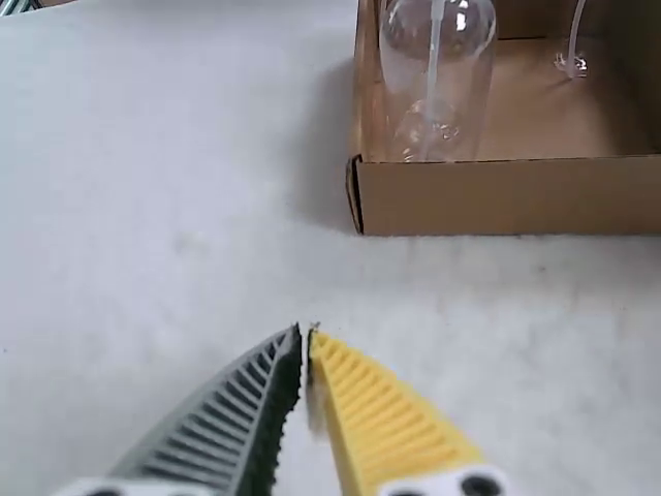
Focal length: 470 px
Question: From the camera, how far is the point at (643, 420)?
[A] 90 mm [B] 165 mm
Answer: [B] 165 mm

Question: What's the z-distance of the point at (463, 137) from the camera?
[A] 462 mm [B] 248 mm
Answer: [B] 248 mm

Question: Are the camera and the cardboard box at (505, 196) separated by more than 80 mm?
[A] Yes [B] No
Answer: [A] Yes

